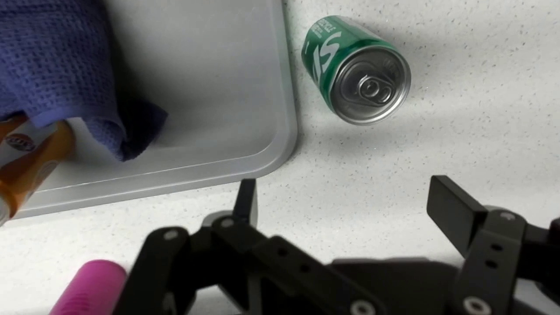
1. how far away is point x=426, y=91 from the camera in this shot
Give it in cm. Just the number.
32.5
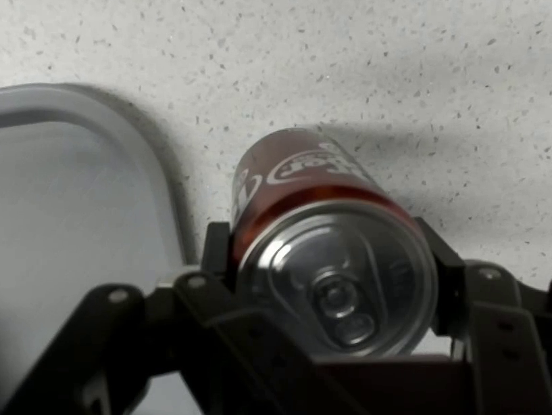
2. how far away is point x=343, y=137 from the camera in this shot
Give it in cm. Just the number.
24.7
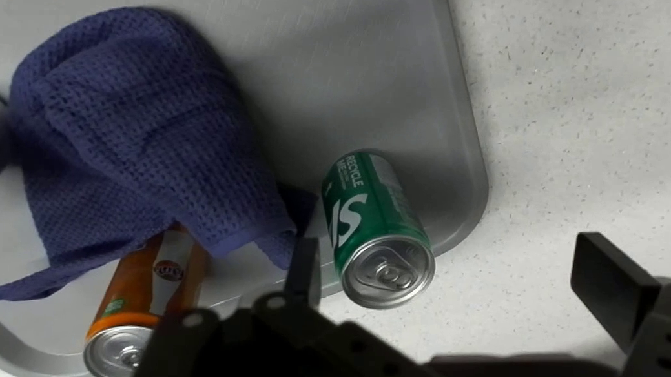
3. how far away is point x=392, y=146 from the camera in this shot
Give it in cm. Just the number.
34.0
